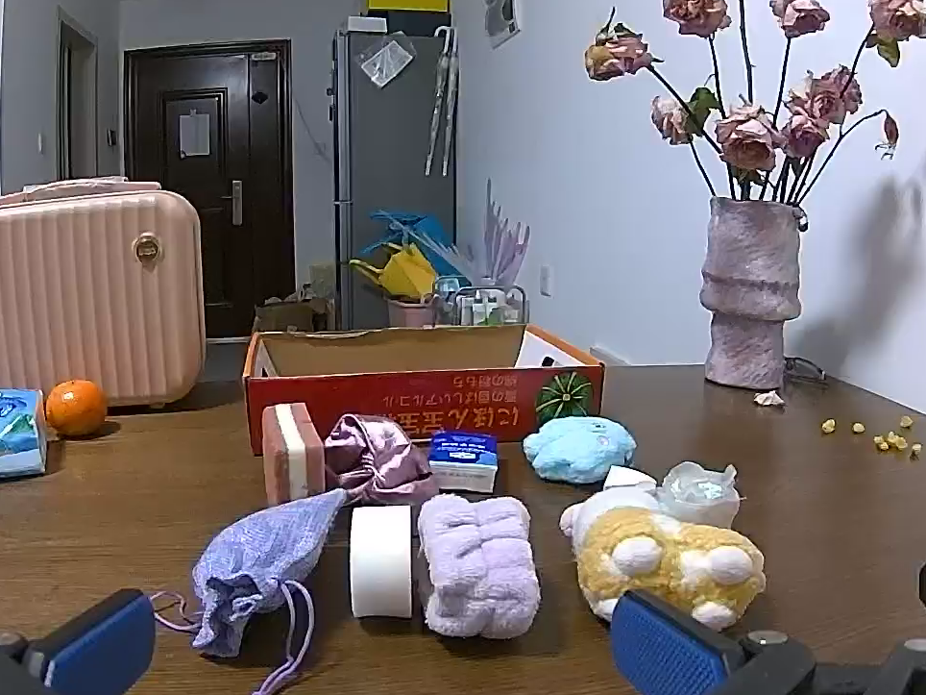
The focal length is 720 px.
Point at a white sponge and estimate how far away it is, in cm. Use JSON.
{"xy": [382, 560], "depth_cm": 35.6}
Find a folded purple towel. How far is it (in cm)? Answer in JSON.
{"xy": [478, 565], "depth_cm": 34.3}
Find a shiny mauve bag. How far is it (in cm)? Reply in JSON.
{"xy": [376, 459], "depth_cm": 48.5}
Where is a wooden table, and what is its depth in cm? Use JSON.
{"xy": [822, 469], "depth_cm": 57.7}
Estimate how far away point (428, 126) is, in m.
3.189
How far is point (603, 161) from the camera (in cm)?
170.7
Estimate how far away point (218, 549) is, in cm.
38.0
